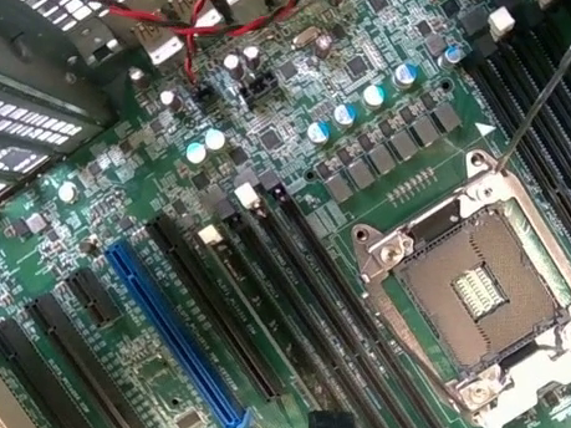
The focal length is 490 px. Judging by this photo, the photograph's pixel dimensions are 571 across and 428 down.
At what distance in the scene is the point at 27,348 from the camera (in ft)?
0.675

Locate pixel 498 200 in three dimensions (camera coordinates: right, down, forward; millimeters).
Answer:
(88, -5, 201)

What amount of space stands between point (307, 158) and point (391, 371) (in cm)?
9.6

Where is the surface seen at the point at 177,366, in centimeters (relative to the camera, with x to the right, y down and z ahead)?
(-4.7, 6.6, 21.0)

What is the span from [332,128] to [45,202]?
0.126 m

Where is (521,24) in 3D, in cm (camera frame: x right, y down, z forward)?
(8.8, -7.1, 18.4)

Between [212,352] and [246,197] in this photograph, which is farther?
[212,352]

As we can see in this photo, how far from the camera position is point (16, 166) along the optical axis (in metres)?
0.193

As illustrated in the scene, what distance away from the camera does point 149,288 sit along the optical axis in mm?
199

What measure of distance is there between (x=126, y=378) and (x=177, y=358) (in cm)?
3.0

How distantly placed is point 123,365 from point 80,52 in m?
0.128

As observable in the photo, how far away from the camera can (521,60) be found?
200 millimetres

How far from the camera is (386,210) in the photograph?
20.5cm

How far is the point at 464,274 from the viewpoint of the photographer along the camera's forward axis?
20.4cm

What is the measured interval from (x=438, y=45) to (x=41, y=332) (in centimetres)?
20.7

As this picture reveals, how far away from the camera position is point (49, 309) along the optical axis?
0.664ft

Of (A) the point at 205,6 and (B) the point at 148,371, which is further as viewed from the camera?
(B) the point at 148,371

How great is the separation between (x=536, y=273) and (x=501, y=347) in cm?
3.5

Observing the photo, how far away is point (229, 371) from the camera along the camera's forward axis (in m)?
0.209

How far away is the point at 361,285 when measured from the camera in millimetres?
206

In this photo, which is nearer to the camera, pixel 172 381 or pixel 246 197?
pixel 246 197
